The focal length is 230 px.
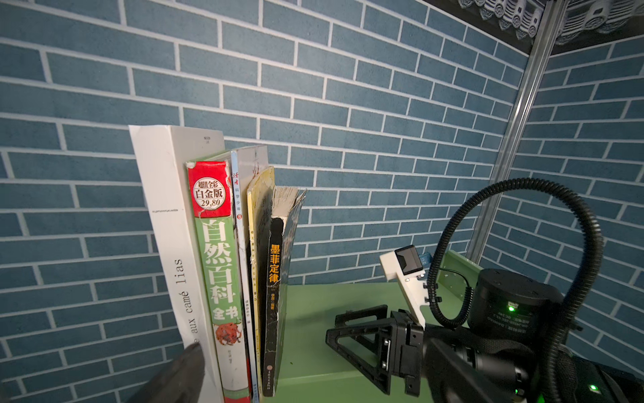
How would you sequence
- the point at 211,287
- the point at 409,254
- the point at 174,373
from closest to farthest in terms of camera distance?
1. the point at 174,373
2. the point at 211,287
3. the point at 409,254

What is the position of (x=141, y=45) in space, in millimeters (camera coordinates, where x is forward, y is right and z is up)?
(336, -257, 241)

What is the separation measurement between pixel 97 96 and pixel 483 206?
102.4cm

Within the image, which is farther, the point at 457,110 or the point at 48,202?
the point at 457,110

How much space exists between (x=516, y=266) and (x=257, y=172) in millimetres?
873

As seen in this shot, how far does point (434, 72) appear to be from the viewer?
540mm

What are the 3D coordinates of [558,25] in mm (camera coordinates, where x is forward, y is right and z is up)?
(611, 658, 488)

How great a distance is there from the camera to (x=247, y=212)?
0.676ft

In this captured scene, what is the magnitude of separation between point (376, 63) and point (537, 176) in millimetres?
598

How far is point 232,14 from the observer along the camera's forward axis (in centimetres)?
36.4

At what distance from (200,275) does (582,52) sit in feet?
3.251

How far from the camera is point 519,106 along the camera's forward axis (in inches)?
26.76

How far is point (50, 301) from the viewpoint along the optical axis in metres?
0.385

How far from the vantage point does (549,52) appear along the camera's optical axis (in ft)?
2.074

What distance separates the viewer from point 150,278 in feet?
1.437

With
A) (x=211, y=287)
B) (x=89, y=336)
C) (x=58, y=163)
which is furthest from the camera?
(x=89, y=336)

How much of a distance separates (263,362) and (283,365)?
6.3 centimetres

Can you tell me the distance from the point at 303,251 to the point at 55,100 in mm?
474

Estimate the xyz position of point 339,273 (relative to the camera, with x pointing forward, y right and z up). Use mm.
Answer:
(623, 71, -144)

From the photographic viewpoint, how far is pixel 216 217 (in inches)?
7.32

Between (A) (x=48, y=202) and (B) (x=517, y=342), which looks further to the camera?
(A) (x=48, y=202)

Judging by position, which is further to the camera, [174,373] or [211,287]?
[211,287]

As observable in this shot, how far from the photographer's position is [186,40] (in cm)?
35.3
